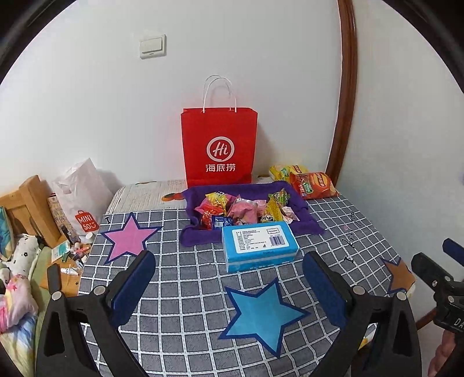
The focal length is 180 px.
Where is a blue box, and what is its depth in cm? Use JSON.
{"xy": [253, 246], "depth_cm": 35.2}
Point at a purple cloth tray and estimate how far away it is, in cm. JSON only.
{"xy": [190, 236], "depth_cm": 41.0}
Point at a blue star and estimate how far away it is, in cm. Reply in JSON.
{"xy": [261, 317], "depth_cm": 27.4}
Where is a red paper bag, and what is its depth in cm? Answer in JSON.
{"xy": [218, 136], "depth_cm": 50.4}
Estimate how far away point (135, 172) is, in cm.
62.5
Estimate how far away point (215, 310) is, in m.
0.285
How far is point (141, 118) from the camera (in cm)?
51.8
